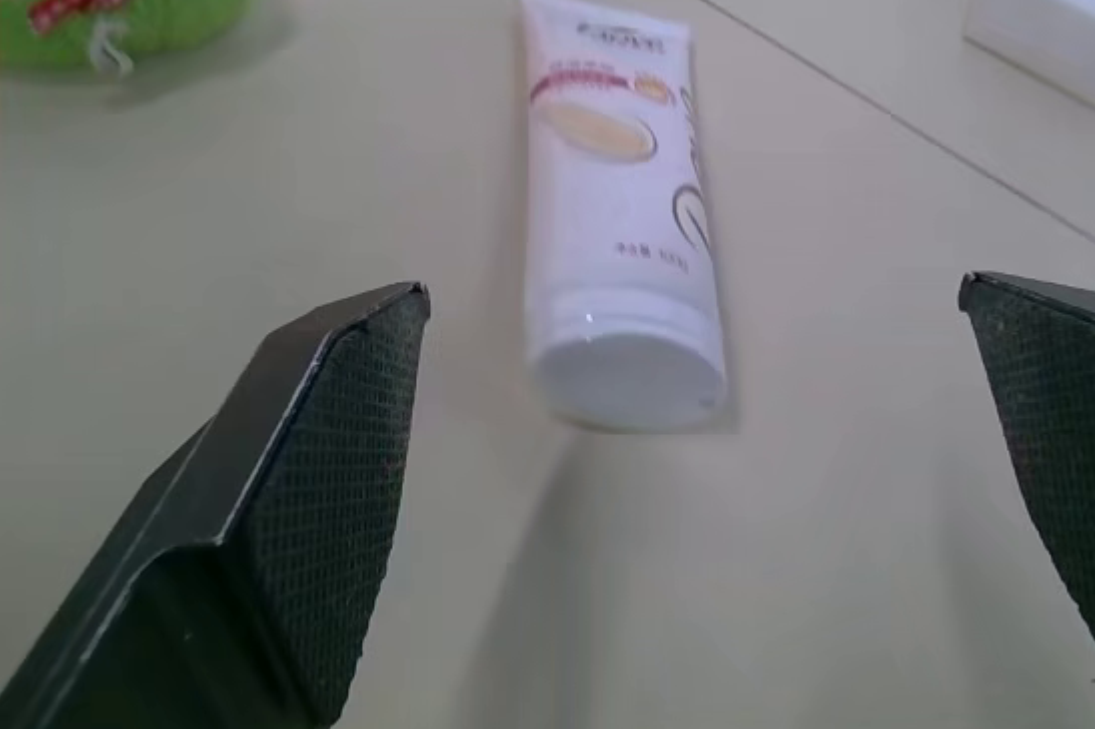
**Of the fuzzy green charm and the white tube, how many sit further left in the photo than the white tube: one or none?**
One

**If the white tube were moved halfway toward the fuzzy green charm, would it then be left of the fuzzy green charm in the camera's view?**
No

